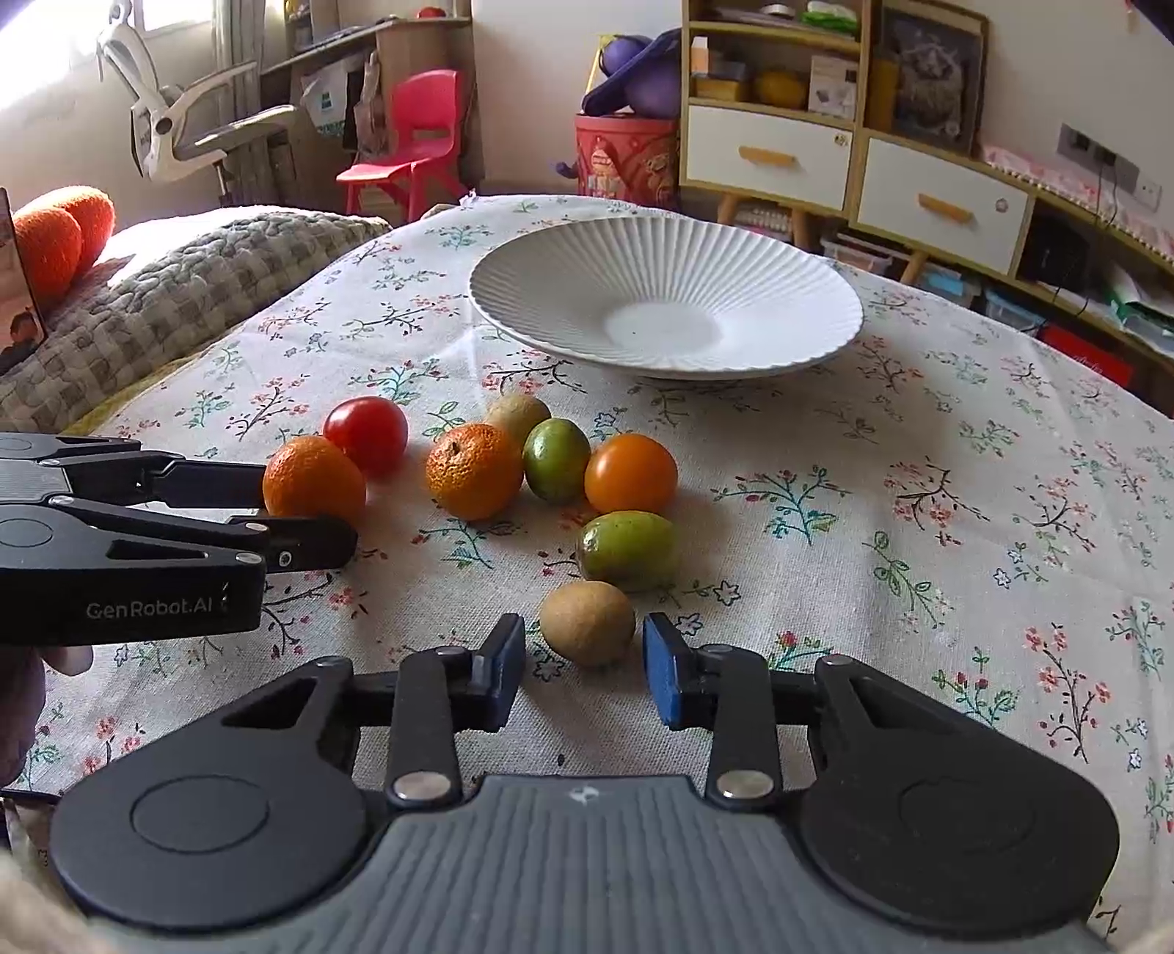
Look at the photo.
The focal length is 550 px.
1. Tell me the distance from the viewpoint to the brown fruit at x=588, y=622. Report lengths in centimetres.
15.0 cm
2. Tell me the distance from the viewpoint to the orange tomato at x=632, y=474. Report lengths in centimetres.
18.8 cm
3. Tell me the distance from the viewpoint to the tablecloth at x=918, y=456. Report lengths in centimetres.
22.8 cm
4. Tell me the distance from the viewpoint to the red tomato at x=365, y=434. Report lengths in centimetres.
20.7 cm
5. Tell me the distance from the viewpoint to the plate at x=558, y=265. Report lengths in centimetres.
31.7 cm
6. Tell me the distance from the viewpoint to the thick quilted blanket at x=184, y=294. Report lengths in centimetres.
33.1 cm
